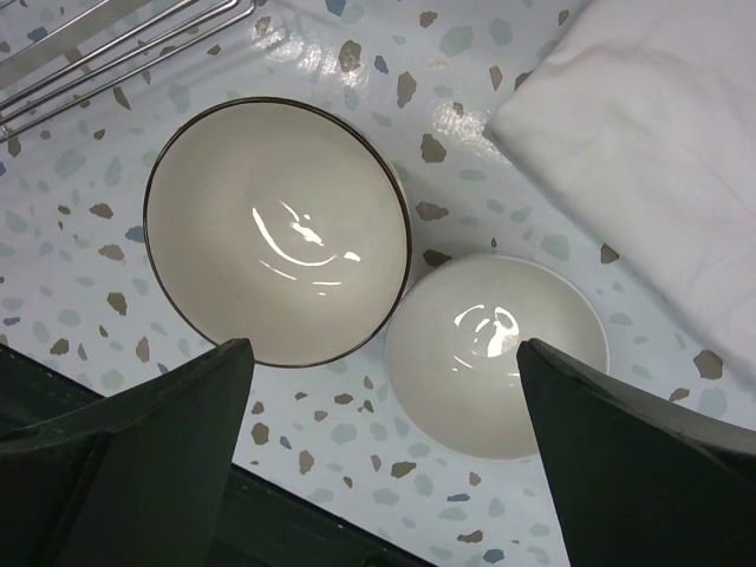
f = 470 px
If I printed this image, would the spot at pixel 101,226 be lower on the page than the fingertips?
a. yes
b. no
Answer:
b
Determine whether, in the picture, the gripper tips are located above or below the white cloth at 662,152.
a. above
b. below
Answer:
b
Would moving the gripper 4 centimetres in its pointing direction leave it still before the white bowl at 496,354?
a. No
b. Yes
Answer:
b
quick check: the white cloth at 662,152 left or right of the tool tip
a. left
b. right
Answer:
b
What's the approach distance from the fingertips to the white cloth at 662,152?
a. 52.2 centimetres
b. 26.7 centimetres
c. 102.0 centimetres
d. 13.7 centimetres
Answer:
d
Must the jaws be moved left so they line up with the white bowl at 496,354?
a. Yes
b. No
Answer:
b
